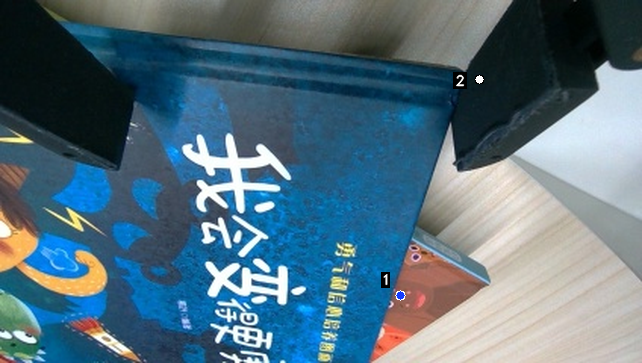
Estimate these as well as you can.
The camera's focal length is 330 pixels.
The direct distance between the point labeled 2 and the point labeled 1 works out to 0.10 meters.
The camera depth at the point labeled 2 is 0.07 meters.
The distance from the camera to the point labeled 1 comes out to 0.14 meters.
